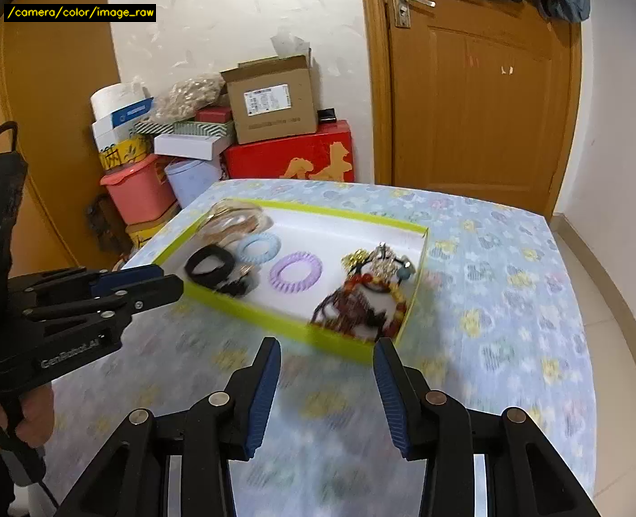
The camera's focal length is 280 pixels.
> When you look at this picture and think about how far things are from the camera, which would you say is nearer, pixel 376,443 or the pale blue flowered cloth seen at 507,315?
pixel 376,443
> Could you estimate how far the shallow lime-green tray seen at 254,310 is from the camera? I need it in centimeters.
22
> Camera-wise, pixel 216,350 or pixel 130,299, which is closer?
pixel 130,299
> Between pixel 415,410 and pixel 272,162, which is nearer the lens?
pixel 415,410
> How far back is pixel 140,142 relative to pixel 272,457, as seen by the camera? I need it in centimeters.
55
